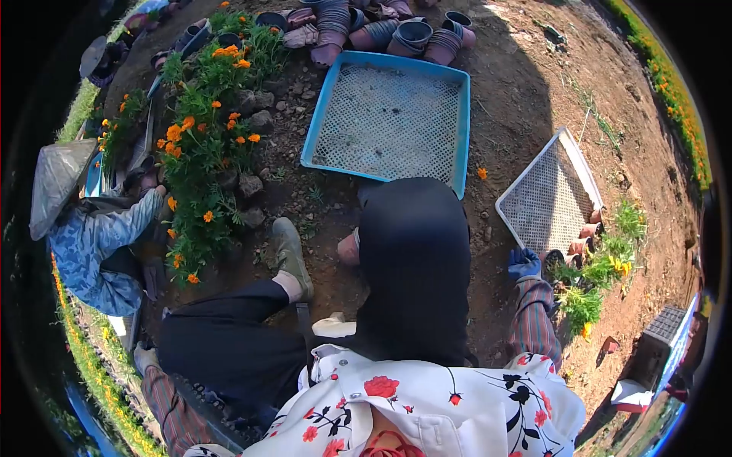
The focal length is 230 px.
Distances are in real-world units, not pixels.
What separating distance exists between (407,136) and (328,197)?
0.912ft

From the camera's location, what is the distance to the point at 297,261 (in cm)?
60.6

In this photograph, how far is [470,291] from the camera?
61.9cm

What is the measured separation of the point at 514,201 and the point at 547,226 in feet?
0.526

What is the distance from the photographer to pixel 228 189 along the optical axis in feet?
1.868

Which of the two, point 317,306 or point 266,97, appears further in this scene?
point 317,306

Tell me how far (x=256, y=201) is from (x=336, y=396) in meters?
0.560

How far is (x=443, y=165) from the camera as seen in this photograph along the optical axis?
0.590 meters

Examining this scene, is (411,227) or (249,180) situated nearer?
(411,227)

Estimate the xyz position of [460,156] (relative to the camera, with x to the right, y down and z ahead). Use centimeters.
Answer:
(26.2, -22.8, 55.3)

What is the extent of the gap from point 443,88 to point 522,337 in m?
0.687

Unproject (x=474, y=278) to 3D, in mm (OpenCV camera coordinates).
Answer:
(323, 105, 613)

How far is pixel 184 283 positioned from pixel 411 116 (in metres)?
0.777

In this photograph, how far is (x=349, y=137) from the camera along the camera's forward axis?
1.892ft

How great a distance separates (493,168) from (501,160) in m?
0.044

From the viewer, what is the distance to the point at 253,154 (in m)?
0.560

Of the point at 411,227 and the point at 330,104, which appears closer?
the point at 411,227

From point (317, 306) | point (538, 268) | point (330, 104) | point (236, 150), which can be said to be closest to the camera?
point (538, 268)

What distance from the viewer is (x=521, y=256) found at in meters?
0.531

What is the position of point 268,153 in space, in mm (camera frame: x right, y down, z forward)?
(-254, -241, 569)

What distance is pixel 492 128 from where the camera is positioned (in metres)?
0.564

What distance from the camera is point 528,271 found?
1.514 feet

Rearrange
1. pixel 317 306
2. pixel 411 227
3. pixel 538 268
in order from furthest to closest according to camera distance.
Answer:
1. pixel 317 306
2. pixel 538 268
3. pixel 411 227
